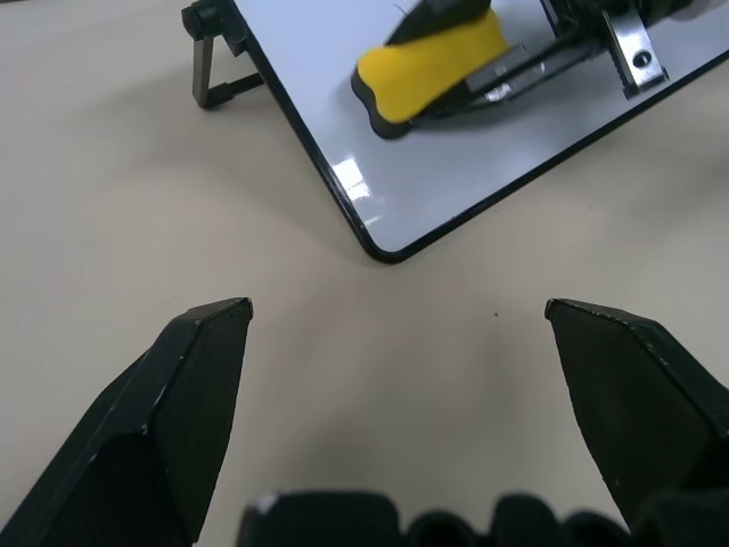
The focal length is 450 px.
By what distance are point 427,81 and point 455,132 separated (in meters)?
0.03

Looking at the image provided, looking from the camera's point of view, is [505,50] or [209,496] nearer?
[209,496]

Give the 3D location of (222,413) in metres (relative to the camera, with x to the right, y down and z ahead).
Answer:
(-0.026, 0.025, 0.081)

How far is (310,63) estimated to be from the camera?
0.19 meters

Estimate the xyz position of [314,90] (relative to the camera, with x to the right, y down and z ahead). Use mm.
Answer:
(-21, -78, 188)

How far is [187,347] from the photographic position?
0.07m

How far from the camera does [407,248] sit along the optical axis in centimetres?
19.0

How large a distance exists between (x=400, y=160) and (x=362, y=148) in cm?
1.7

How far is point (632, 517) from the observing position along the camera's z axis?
2.85 inches

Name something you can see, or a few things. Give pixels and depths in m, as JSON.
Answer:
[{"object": "eraser", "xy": [437, 63], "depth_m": 0.182}]

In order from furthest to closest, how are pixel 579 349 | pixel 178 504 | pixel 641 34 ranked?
pixel 641 34, pixel 579 349, pixel 178 504

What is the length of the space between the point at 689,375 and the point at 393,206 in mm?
138

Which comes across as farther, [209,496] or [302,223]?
[302,223]

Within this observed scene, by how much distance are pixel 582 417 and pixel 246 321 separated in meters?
0.07

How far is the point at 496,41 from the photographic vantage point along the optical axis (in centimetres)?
18.4

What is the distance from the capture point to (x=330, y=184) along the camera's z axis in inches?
7.34

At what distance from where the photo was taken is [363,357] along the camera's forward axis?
159 mm

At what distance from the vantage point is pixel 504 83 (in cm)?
18.2
